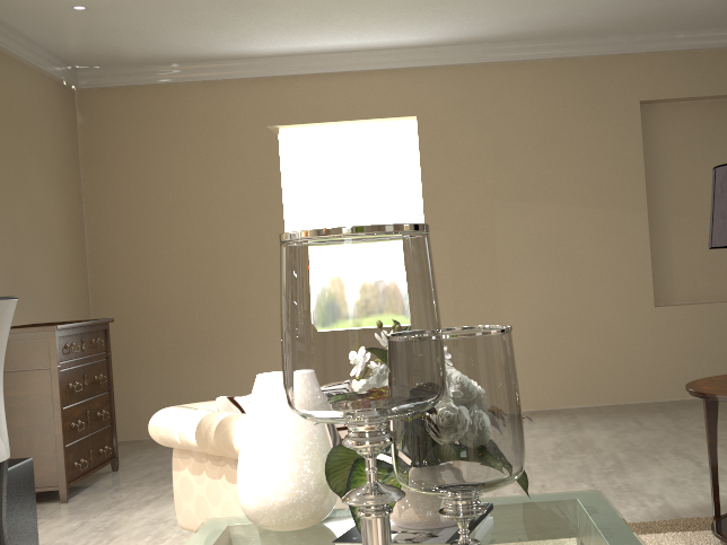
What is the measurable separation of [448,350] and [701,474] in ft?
9.36

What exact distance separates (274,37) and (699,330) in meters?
3.22

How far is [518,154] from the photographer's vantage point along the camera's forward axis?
637 centimetres

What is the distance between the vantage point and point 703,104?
644cm

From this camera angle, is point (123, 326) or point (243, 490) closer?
point (243, 490)

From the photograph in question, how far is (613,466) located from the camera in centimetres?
442

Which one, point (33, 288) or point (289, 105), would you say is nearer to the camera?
point (33, 288)

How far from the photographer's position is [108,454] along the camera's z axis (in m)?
5.31

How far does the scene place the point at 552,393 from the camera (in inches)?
250

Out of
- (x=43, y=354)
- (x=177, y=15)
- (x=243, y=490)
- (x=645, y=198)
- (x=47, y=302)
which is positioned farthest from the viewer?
(x=645, y=198)

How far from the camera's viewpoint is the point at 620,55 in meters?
6.33

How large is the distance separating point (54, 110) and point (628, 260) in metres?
3.66

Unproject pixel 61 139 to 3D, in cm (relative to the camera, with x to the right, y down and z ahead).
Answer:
(-183, -81, 624)

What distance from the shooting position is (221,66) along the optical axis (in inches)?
254

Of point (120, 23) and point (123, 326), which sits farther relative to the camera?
point (123, 326)

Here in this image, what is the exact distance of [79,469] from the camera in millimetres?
4872

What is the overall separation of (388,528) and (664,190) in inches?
211

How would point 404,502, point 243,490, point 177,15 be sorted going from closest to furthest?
point 404,502, point 243,490, point 177,15

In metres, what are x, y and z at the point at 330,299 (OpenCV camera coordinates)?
(-0.05, 0.04, 1.44)

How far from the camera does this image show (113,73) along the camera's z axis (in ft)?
21.3

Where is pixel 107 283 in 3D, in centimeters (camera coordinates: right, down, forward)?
(-163, 7, 653)

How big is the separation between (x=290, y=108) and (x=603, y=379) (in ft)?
8.72

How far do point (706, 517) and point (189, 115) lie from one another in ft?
14.1
